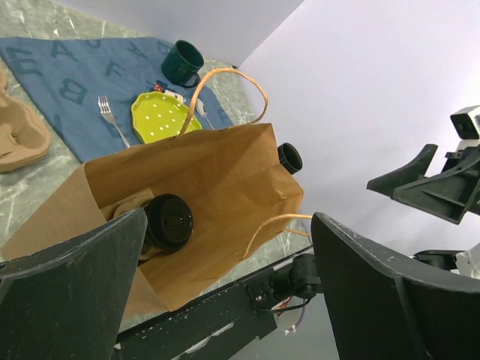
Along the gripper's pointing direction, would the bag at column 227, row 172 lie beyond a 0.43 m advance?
nope
